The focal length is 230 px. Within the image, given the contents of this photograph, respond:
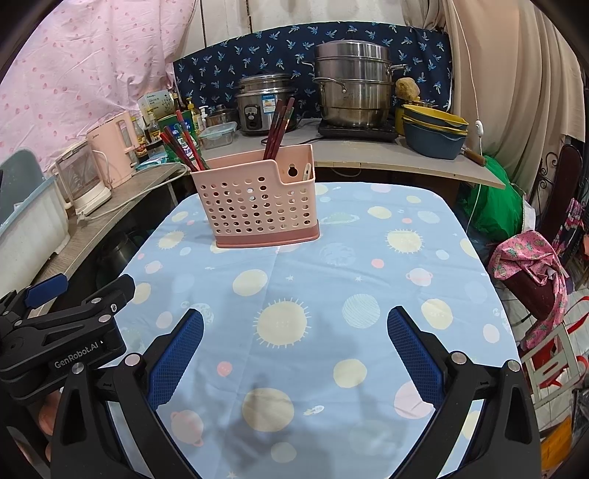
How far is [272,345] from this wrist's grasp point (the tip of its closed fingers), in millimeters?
143

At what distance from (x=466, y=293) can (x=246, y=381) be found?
313 millimetres

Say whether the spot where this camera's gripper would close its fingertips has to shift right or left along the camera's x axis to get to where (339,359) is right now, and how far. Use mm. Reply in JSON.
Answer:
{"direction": "right", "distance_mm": 46}

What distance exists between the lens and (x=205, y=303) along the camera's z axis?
0.988ft

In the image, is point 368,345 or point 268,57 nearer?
point 368,345

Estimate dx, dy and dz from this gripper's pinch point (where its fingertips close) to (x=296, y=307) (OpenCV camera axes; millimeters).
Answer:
(0, 39, 153)

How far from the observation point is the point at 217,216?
354 millimetres

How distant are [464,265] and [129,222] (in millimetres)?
911

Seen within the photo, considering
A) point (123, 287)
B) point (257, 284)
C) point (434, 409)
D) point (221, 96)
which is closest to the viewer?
point (123, 287)

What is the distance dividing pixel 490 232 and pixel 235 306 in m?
0.915

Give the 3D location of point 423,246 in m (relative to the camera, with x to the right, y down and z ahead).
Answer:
(0.212, -0.002, 0.338)

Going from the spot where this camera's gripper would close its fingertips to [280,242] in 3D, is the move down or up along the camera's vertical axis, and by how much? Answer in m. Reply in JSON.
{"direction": "up", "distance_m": 0.045}

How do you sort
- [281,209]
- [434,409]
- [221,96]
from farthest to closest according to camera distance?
[221,96] > [281,209] > [434,409]

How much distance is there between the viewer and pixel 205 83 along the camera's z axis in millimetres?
941

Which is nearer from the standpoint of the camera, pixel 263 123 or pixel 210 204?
pixel 210 204

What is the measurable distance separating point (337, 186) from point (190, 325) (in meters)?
0.490

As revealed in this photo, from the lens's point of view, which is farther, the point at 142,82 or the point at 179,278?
the point at 142,82

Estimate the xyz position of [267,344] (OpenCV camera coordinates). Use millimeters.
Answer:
(-33, 113, 248)

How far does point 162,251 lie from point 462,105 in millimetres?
1232

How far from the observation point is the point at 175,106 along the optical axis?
885 millimetres

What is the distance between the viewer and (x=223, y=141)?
786 millimetres

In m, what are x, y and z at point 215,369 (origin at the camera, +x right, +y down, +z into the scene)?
(-0.094, 0.141, 0.227)

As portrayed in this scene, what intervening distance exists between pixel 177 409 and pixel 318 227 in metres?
0.342

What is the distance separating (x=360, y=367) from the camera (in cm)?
21.2

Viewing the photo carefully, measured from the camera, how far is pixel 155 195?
679 mm

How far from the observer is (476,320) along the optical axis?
0.222m

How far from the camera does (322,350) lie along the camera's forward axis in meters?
0.235
